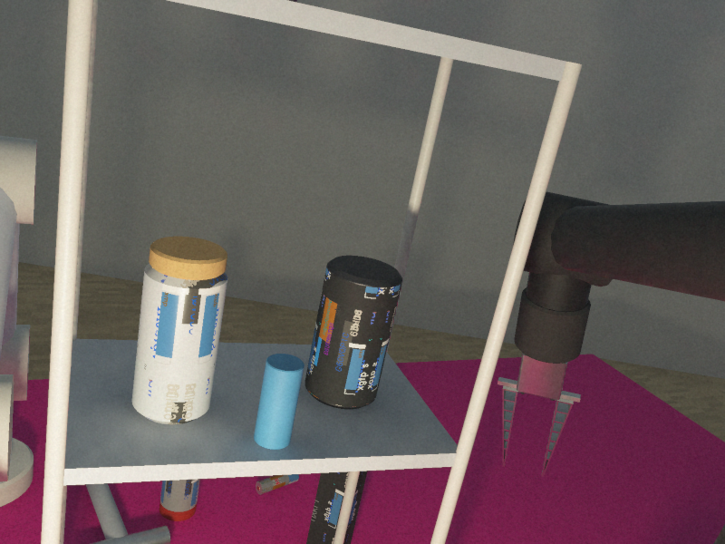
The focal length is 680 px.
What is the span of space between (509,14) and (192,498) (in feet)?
8.250

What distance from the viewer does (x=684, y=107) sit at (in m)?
2.981

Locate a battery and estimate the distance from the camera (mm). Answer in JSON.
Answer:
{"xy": [275, 482], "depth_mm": 976}

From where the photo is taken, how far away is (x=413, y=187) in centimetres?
67.1

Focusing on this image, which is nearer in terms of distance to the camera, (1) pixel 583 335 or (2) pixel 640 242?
(2) pixel 640 242

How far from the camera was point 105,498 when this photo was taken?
0.866 meters

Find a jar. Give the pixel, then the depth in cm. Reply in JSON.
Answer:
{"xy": [179, 329], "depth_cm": 48.9}

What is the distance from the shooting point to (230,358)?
639mm

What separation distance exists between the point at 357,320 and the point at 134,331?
2.317 m

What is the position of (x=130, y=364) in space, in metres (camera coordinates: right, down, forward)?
(-0.203, 0.081, 0.593)

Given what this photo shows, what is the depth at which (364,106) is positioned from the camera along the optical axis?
2931mm

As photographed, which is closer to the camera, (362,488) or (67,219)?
(67,219)

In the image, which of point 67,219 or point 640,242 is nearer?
point 67,219

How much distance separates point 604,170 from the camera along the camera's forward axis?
306.1 cm

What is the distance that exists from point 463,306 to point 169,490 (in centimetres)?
249.5

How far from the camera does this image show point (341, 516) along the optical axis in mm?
797

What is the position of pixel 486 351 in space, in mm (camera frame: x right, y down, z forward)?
(96, 62, 531)

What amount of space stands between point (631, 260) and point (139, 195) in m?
2.799

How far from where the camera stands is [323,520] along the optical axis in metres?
0.867
